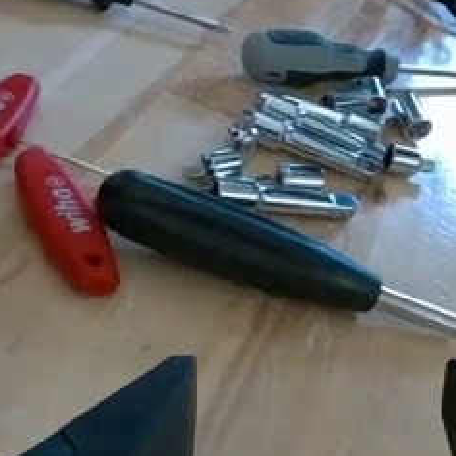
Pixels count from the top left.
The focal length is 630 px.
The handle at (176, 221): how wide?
It measures about 2.8 cm.
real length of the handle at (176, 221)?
11.9 cm, roughly.
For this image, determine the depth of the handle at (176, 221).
The depth is 24.4 cm.
